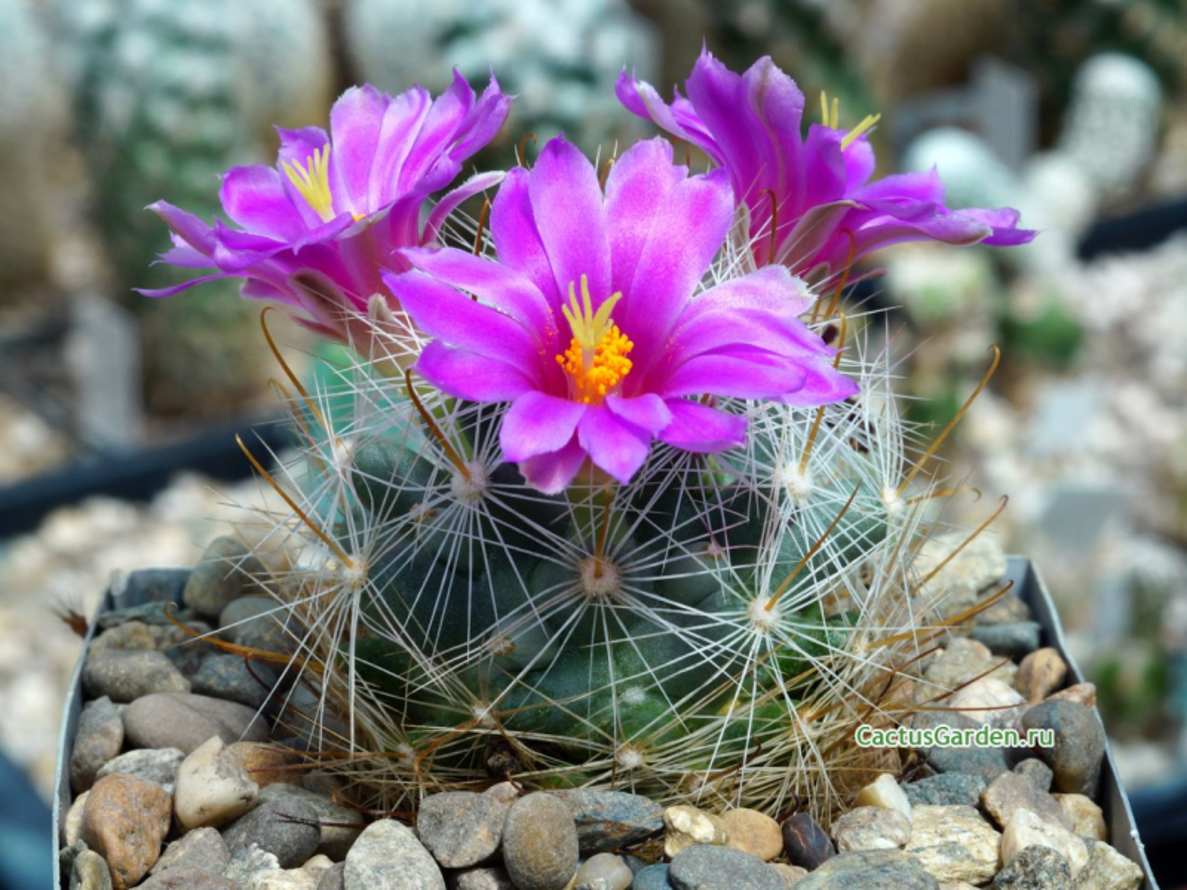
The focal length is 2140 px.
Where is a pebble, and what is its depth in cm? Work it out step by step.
Position in the image: (189, 721)
Edge pixels: (123, 720), (264, 723)
Apparent size = sqrt((264 - 123)^2 + (723 - 720)^2) = 141 px
Physical size ≈ 1.0 cm
Distance from the camera = focal length * physical size / apparent size = 2140 * 1.0 / 141 = 15.2 cm
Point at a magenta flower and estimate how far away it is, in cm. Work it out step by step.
Position in the image: (613, 318)
Edge pixels: (390, 287), (831, 353)
Apparent size = sqrt((831 - 390)^2 + (353 - 287)^2) = 446 px
Physical size ≈ 2.9 cm
Distance from the camera = focal length * physical size / apparent size = 2140 * 2.9 / 446 = 13.9 cm
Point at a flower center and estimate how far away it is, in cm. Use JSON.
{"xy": [594, 347], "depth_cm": 13.4}
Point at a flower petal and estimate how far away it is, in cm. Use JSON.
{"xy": [702, 427], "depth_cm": 13.0}
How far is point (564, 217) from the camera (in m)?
0.139
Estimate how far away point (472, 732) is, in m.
0.145
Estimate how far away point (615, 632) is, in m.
0.143
